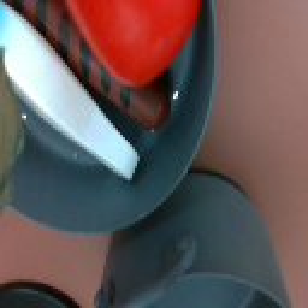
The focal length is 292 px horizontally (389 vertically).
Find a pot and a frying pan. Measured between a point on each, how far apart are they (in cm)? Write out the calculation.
Pot: pixel (193, 270), depth ~ 13.0 cm
Frying pan: pixel (181, 157), depth ~ 13.8 cm
Gap across the image ~ 3.8 cm
Depth gap = 13.8 - 13.0 = 0.8 cm
Total distance = sqrt(gap across the image**2 + depth gap**2) = sqrt(3.8**2 + 0.8**2) = 3.9 cm
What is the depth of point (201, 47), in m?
0.135
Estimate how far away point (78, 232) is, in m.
0.147
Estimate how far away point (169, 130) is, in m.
0.156
